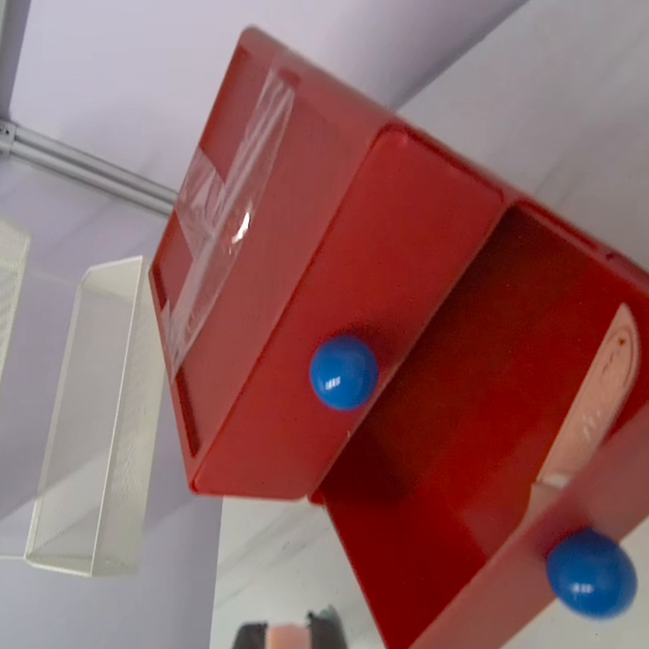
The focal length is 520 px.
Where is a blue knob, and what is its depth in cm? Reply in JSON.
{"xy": [592, 575], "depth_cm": 19.4}
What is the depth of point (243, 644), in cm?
8.7
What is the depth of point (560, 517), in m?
0.194
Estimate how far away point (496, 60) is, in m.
0.453
